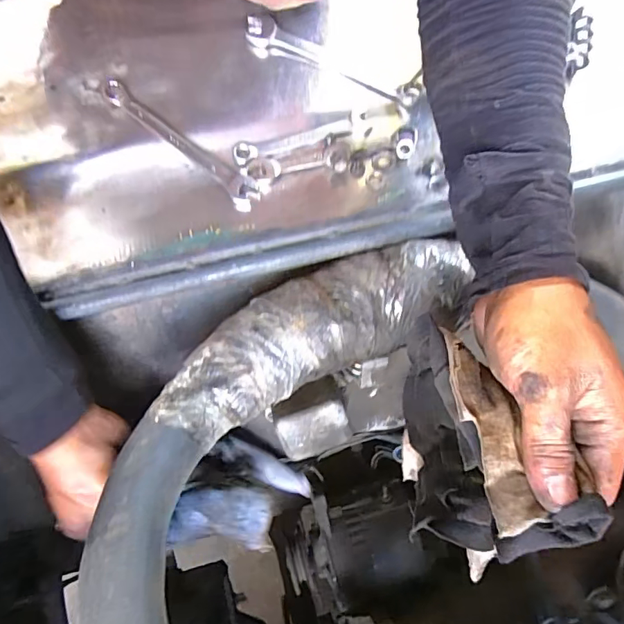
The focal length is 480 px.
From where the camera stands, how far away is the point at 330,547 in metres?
0.522

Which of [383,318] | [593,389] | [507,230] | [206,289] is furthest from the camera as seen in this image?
[206,289]

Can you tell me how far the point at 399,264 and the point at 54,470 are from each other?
298mm

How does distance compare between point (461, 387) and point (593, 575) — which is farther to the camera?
point (593, 575)

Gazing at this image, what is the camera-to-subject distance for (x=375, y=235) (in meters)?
0.393

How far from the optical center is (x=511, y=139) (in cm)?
27.6

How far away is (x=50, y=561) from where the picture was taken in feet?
1.924

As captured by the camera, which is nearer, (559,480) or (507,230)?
(559,480)

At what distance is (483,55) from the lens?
295 millimetres

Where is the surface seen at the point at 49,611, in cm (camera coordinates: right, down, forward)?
(-31.7, 36.3, 56.4)

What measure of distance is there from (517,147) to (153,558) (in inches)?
12.61

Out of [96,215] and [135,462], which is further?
[96,215]

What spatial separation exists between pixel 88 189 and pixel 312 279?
0.202 meters

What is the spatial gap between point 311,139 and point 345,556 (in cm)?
43.7

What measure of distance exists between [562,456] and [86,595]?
0.271m

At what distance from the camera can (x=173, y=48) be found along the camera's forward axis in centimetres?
43.5

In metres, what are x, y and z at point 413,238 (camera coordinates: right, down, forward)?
(0.085, -0.060, 0.397)

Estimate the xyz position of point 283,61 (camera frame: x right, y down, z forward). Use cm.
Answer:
(-2.5, -22.6, 44.3)

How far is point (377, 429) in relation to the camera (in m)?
0.528

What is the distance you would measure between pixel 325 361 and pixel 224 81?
0.877 ft

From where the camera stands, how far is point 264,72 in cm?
43.9

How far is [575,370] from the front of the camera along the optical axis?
0.734 feet

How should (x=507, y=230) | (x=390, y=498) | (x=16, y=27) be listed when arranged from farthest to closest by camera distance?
(x=16, y=27) > (x=390, y=498) > (x=507, y=230)
